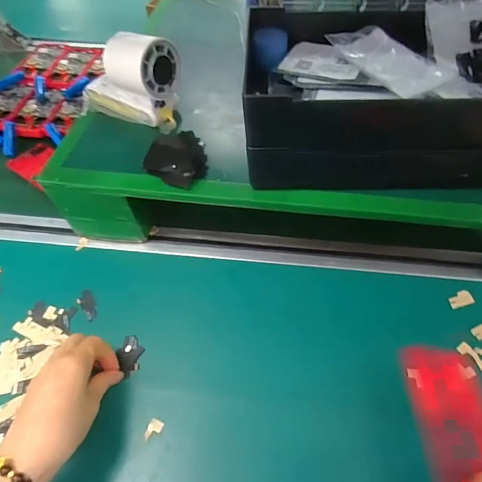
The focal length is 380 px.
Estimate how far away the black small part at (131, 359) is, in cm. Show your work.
Edge pixels: (134, 335), (125, 377)
Physical size ≈ 4.4 cm
Size in the image = √((134 − 125)² + (377 − 335)²) = 43 px
Depth = focal length × physical size / size in the image = 380 × 4.4 / 43 = 38.9 cm
